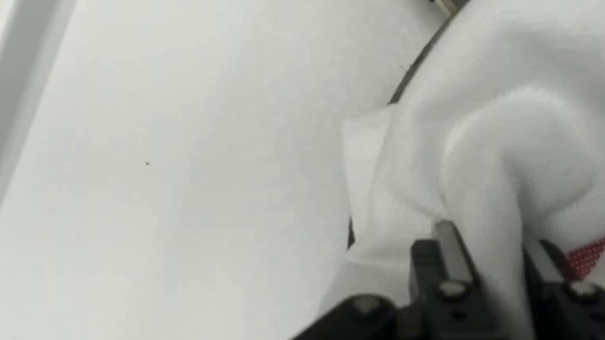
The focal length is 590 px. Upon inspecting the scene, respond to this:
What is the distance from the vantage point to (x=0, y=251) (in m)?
0.356

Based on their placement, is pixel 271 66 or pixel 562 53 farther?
pixel 271 66

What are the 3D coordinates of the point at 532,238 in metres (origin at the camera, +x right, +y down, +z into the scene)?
(0.062, 0.018, 0.153)

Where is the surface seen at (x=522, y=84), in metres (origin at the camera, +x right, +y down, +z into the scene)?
(0.061, -0.024, 0.160)

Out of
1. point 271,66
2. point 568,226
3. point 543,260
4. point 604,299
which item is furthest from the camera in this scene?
point 271,66

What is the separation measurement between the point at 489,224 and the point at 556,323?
0.111 ft

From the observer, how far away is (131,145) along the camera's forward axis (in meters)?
0.336

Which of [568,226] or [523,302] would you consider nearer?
[523,302]

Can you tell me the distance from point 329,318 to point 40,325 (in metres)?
0.287

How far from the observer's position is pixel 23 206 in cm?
35.2

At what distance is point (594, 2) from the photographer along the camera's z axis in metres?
0.147

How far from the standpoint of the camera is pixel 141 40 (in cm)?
33.3

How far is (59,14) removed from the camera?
342 millimetres

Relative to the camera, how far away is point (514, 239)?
14.8 cm

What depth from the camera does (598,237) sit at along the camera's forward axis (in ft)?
0.530

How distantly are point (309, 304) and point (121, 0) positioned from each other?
0.192 metres

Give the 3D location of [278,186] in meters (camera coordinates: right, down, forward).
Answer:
(-0.012, 0.009, 0.317)

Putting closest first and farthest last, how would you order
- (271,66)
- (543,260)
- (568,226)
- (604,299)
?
1. (604,299)
2. (543,260)
3. (568,226)
4. (271,66)

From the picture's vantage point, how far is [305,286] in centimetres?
31.4

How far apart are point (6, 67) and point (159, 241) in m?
0.121

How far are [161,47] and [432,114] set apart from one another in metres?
0.204

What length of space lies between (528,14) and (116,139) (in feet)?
0.807
